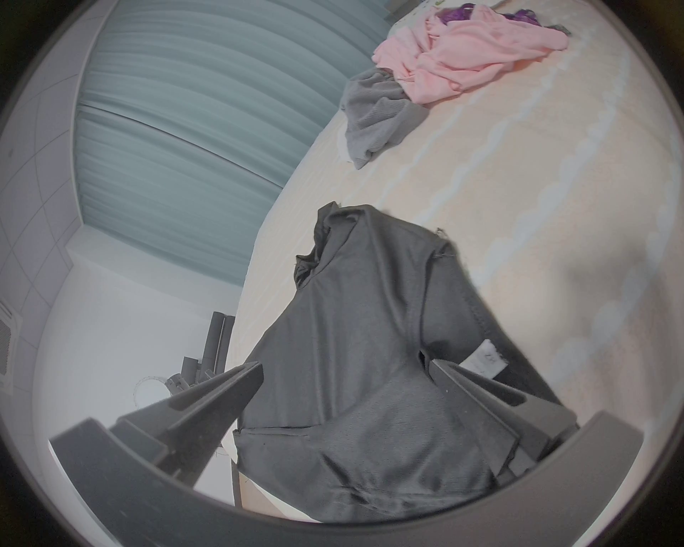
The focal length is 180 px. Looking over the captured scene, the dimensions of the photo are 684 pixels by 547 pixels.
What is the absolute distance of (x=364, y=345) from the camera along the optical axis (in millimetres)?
159

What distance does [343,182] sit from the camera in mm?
336

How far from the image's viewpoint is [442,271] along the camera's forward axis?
0.13 metres

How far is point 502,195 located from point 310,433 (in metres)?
0.29

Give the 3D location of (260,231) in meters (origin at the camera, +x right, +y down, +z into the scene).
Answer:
(-0.624, -0.321, 1.327)

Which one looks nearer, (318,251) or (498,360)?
(498,360)

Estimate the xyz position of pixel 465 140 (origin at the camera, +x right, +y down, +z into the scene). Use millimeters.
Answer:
(125, -134, 140)

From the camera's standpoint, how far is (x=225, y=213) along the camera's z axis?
62.59 inches

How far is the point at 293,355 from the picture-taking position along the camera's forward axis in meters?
0.25

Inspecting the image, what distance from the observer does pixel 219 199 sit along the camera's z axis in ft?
4.82

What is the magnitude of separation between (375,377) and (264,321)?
378 millimetres

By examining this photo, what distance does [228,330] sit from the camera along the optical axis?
205.4cm

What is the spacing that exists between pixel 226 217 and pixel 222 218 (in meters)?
0.06

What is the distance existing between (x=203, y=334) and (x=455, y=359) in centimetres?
261.4

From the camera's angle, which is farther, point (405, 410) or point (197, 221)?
point (197, 221)

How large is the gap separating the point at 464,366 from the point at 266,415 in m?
0.33

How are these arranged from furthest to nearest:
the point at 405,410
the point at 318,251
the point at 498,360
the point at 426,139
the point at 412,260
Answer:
the point at 318,251 > the point at 426,139 > the point at 412,260 > the point at 405,410 > the point at 498,360

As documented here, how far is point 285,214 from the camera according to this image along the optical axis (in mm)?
701

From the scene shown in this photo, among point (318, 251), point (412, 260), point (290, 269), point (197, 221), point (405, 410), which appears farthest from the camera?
point (197, 221)

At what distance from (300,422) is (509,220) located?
0.29 metres

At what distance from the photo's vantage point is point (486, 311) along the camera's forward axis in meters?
0.10

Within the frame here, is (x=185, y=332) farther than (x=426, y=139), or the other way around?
(x=185, y=332)

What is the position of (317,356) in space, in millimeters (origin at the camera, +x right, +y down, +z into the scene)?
(-28, 96, 201)
